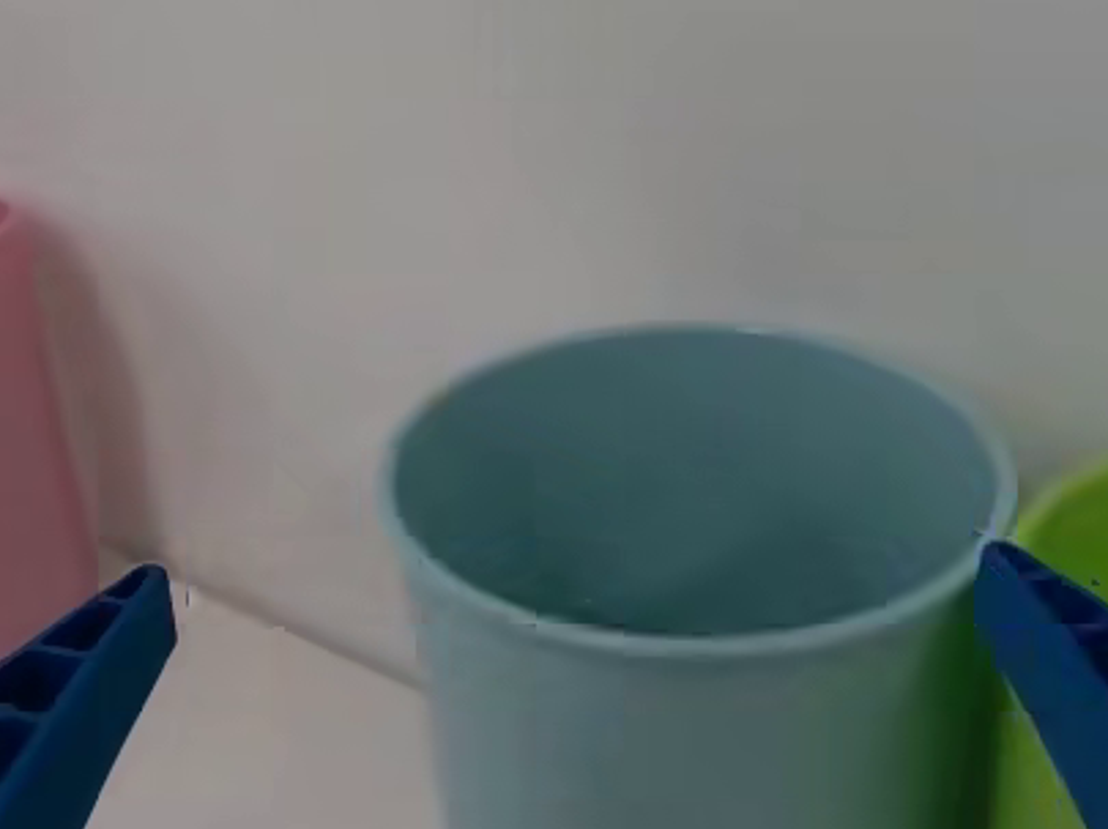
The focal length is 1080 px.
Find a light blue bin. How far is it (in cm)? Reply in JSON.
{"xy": [701, 690], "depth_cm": 21.6}
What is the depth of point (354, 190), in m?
0.436
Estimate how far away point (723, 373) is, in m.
0.354
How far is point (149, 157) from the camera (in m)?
0.496
